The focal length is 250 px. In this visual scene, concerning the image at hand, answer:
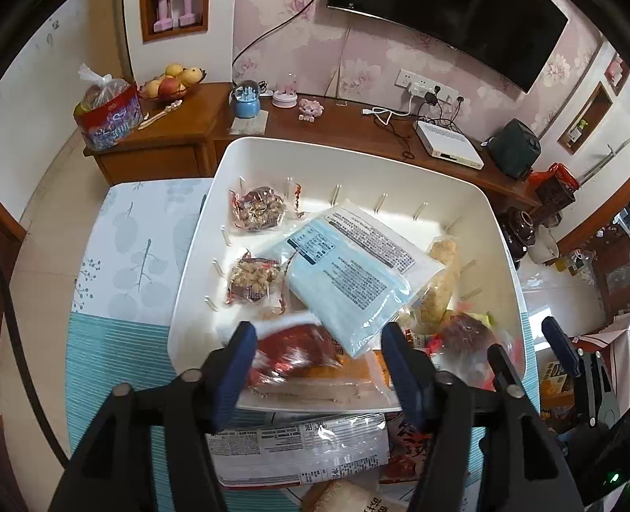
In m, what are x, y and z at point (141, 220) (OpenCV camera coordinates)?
(-0.225, -0.048, 0.274)

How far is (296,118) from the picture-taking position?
902mm

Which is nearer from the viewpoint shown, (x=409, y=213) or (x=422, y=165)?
(x=409, y=213)

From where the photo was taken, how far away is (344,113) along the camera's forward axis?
97.9 cm

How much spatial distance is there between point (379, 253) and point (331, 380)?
12.4 cm

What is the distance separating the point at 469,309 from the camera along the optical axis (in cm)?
27.4

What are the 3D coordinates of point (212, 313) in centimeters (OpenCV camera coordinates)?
(-10.0, 5.5, 22.9)

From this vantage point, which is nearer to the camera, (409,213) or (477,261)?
(477,261)

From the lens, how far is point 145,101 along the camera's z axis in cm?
68.0

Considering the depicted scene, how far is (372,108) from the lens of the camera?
1046mm

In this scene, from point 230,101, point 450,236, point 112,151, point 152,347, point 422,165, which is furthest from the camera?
point 422,165

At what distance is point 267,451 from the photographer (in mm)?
156

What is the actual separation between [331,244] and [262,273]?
73mm

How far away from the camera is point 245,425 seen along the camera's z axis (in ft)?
0.640

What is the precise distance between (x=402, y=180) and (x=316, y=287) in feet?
0.553

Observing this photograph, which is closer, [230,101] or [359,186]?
[359,186]

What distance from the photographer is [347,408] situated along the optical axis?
0.476ft

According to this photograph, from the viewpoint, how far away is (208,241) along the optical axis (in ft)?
0.686

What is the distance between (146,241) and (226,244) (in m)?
0.110

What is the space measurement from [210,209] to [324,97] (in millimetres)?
1085

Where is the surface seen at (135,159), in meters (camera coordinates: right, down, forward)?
(-0.606, -0.332, 0.660)

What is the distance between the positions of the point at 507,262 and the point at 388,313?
0.525ft

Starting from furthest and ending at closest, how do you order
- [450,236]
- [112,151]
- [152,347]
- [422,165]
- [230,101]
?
[422,165] → [230,101] → [112,151] → [450,236] → [152,347]
